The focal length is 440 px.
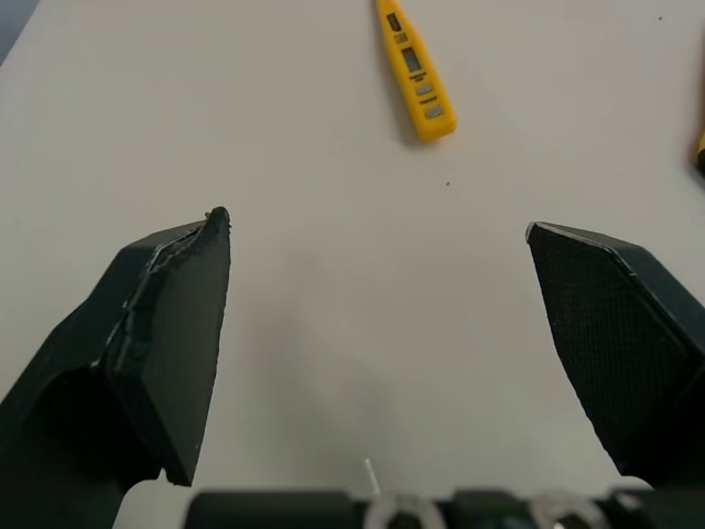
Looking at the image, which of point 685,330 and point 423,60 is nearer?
point 685,330

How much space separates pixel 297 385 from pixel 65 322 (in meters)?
0.08

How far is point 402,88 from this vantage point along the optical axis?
20.8 cm

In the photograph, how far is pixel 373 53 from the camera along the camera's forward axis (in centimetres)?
22.8

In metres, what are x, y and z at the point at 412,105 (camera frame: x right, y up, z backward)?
(0.028, 0.073, -0.201)

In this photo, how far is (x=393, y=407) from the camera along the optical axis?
0.424ft

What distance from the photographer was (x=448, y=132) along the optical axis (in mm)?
197

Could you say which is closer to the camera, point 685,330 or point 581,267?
point 685,330

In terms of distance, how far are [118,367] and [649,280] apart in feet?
0.25

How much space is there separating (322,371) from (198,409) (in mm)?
64

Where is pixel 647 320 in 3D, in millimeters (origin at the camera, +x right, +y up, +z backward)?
(42, -8, -61)

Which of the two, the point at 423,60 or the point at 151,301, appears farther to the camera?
the point at 423,60

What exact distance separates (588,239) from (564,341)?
0.02m

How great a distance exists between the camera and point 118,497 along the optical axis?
0.207 feet

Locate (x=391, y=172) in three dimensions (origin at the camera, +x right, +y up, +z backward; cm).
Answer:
(1.7, 3.9, -18.8)

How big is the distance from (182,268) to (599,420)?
0.240ft

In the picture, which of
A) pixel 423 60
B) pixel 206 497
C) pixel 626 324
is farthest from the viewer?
pixel 423 60

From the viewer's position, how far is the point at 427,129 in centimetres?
19.4

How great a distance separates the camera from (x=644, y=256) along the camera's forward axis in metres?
0.07

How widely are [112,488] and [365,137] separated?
16.8 cm

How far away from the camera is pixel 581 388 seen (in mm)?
78

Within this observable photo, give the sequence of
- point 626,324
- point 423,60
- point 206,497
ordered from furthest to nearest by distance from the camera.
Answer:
point 423,60 → point 626,324 → point 206,497

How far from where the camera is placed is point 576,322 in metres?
0.08
